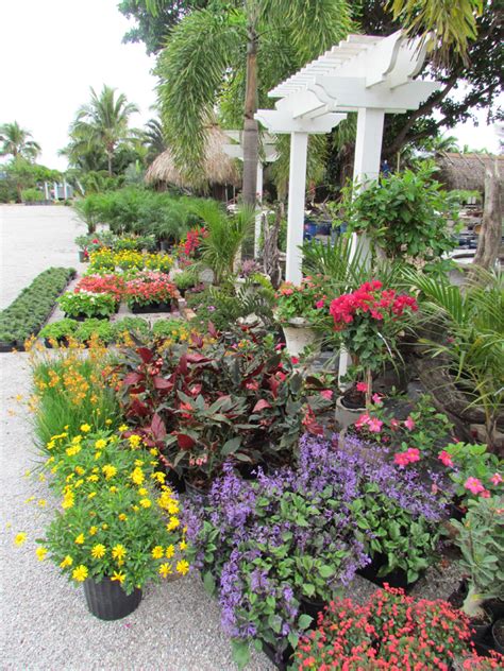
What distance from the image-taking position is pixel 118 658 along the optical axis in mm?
2072

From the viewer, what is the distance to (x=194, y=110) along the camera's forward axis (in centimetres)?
679

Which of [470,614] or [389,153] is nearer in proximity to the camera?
[470,614]

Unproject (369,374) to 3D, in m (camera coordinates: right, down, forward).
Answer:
(0.74, 0.24, 3.24)

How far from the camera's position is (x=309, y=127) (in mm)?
6277

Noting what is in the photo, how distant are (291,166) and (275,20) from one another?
198cm

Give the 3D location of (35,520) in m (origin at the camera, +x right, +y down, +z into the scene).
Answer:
(-1.23, 1.05, 2.92)

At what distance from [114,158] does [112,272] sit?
32.7 m

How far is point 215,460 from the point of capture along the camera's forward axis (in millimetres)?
2654

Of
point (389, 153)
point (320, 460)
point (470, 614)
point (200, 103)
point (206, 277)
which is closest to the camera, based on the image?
point (470, 614)

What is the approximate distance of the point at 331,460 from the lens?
252 centimetres

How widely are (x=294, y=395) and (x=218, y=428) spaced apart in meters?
0.46

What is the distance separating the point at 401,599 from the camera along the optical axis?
6.61 feet

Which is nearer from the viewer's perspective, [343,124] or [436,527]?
[436,527]

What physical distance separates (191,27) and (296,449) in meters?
6.20

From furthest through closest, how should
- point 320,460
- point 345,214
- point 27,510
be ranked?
point 345,214 → point 27,510 → point 320,460

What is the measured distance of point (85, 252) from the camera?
12.7 metres

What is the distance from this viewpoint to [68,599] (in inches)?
94.4

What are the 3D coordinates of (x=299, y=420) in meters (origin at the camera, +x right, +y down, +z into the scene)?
(0.25, 0.45, 2.73)

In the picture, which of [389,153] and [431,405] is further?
[389,153]

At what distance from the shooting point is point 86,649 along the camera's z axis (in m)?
2.12

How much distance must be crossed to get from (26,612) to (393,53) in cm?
381

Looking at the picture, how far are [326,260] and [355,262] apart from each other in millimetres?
220
